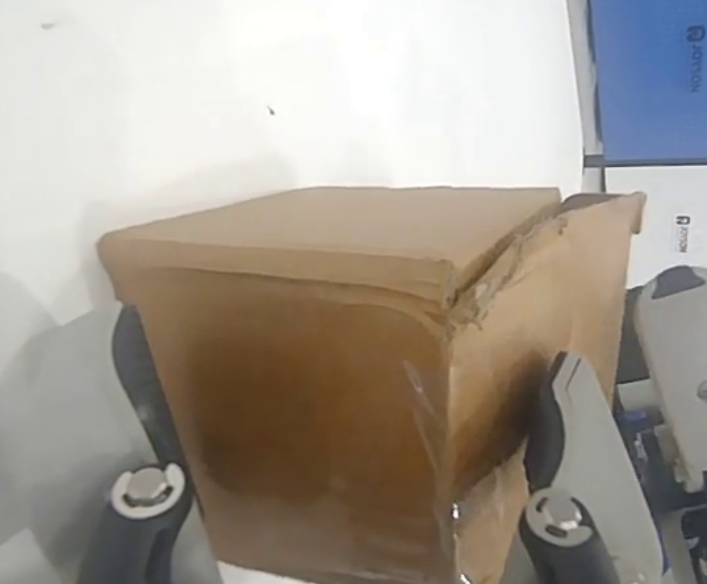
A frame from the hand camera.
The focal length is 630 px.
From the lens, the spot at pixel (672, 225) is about 4238 mm away.
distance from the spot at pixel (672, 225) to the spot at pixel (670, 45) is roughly 1375 mm
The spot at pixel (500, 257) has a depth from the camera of 114 mm.
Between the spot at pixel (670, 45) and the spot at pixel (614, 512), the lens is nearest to the spot at pixel (614, 512).
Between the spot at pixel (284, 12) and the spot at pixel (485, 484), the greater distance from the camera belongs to the spot at pixel (284, 12).
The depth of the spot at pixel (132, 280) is 125 mm.
